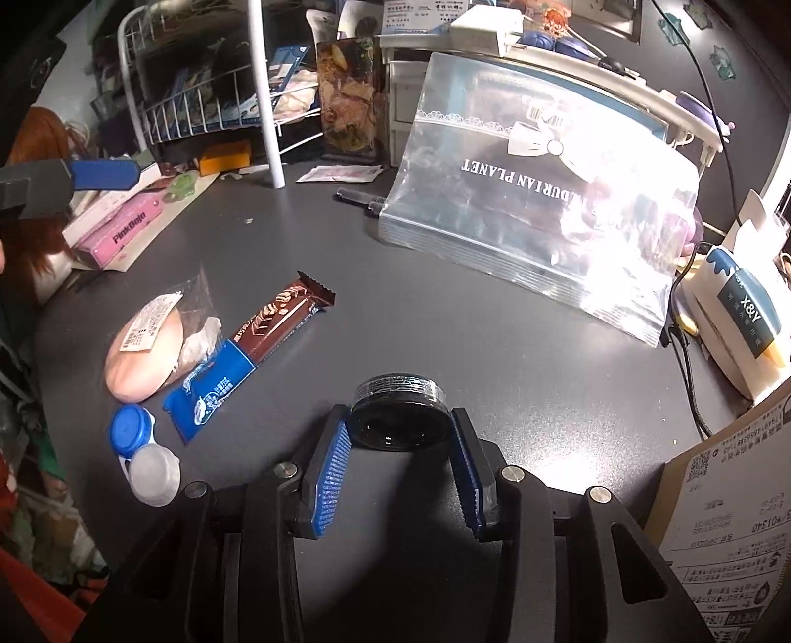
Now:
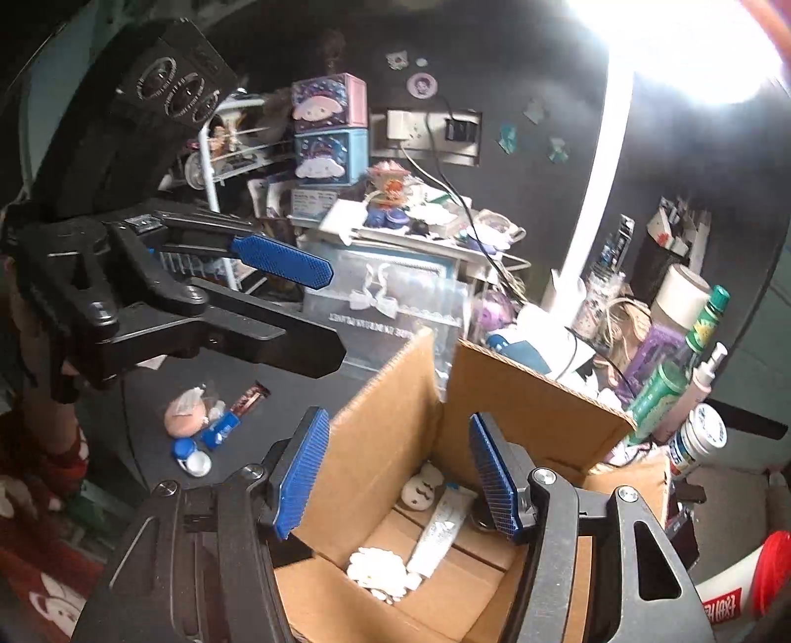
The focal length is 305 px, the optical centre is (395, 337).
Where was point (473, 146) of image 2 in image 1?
[628, 23]
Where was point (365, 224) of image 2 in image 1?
[522, 42]
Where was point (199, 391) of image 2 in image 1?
[173, 298]
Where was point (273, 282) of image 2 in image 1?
[333, 139]
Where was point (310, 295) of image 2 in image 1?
[429, 125]
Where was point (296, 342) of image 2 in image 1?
moved
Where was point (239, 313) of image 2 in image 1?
moved
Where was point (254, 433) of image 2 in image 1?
[292, 398]
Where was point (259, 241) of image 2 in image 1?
moved
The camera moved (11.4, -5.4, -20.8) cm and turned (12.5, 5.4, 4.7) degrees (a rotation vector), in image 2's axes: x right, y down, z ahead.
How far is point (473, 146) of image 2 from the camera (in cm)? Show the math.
Match in image 1: (628, 23)
Lens distortion: too large to triangulate
Estimated depth ≈ 43.7 cm
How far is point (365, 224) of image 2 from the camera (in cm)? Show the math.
Match in image 1: (522, 42)
Lens distortion: too large to triangulate
Estimated depth ≈ 41.2 cm
